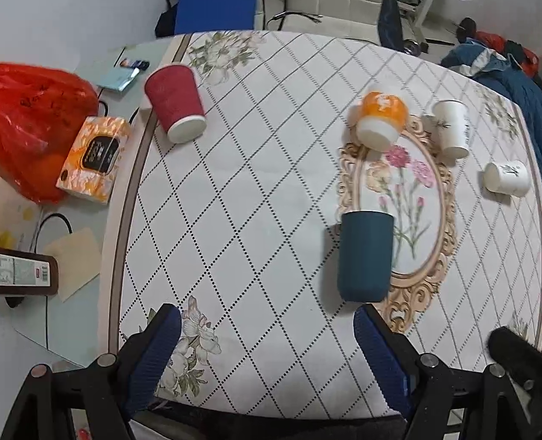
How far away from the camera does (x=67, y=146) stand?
1.094 ft

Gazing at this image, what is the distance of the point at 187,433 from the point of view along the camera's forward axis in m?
0.504

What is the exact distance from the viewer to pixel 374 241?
275mm

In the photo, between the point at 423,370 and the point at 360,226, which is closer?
the point at 423,370

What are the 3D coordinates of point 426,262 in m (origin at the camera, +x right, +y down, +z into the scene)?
(0.230, 0.060, 0.332)

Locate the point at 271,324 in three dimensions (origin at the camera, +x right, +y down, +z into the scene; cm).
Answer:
(0.1, 13.4, 31.8)

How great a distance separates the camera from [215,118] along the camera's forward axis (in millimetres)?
387

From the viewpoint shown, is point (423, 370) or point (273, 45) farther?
point (273, 45)

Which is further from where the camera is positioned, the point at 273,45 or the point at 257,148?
the point at 273,45

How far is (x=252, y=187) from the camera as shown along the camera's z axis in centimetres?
36.0

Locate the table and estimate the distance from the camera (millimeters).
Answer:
(264,183), 360 millimeters

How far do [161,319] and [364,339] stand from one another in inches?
3.34

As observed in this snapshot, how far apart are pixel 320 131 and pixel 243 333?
0.309 m

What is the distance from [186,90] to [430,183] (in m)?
0.397

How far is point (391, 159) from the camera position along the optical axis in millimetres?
368

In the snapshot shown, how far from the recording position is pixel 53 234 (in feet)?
1.146

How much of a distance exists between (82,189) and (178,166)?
0.154 meters

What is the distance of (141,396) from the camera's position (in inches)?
2.48

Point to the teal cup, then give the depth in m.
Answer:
(363,256), 0.275 m
